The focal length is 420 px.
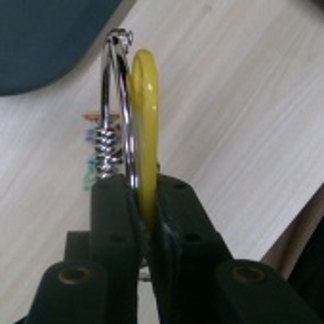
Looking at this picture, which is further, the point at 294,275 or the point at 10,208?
the point at 294,275

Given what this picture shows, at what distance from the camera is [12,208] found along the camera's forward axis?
0.960 feet

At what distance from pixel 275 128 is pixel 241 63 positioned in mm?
55

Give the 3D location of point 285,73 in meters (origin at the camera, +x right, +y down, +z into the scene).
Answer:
(0.087, -0.064, 0.319)

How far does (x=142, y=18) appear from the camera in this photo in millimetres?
293

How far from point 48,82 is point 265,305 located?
247 mm

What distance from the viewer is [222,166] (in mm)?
320

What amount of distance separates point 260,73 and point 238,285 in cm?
26.5

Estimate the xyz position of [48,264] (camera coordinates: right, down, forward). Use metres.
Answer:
(-0.087, 0.078, 0.304)

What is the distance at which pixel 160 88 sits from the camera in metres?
0.307

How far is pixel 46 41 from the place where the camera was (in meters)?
0.281

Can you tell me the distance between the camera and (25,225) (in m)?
0.297

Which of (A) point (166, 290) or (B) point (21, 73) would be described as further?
(B) point (21, 73)

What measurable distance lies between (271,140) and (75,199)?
0.153 m

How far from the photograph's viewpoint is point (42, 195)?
0.296 m

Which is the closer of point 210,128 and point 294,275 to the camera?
point 210,128

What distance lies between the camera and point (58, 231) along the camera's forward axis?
11.87 inches
